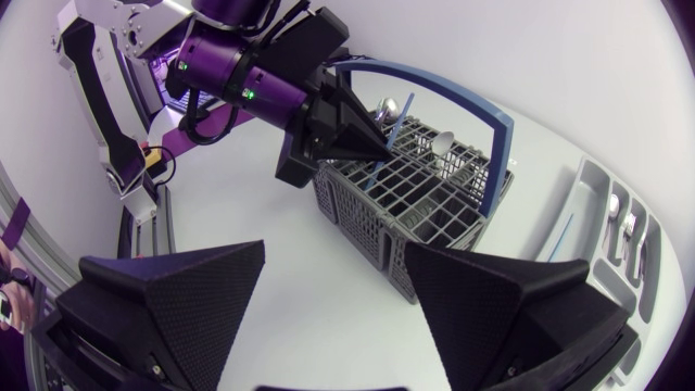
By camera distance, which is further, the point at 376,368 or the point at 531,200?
the point at 531,200

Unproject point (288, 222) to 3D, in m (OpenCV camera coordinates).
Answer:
(-0.075, 0.060, 0.371)

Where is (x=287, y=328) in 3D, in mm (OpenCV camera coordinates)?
(-58, 169, 247)

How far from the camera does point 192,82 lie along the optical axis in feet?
0.49

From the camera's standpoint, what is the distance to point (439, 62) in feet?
2.38

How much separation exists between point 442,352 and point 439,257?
1.39 inches

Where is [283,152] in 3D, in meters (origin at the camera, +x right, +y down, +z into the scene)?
(-0.034, -0.019, 0.152)

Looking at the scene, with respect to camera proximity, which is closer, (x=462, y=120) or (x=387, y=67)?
(x=387, y=67)

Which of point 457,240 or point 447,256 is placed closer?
point 447,256

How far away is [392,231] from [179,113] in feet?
3.40

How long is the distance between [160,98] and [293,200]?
15.071 feet

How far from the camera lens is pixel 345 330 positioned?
240mm

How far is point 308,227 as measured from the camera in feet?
1.18

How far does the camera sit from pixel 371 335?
0.761 ft

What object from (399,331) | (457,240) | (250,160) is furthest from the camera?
(250,160)

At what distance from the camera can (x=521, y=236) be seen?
287 millimetres

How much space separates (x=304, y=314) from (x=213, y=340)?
0.23 metres

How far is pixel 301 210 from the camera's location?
0.39 meters

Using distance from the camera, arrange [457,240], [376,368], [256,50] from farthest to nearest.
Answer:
[376,368] > [457,240] > [256,50]

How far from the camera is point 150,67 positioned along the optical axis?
9.958 feet

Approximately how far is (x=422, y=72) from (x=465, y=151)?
0.12m

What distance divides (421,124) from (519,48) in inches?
19.78

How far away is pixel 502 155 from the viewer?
5.86 inches
